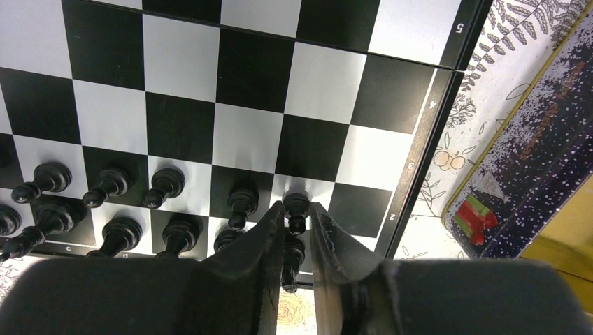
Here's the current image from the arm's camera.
Prompt: Lateral offset direction of the board at (149, 86) relative to the TCP: left or right?
Response: Left.

Prompt: How far forward, along the gripper's axis, is the black chessman at (52, 176) from the tips of the jaws?
Response: Approx. 1.0 cm.

Prompt: What's the depth to the board at (149, 86)?
Response: Approx. 13.4 cm.

Prompt: Relative to my fingertips, how far to the side is the black chessman at (52, 176)?
Response: Left by 12.0 cm.

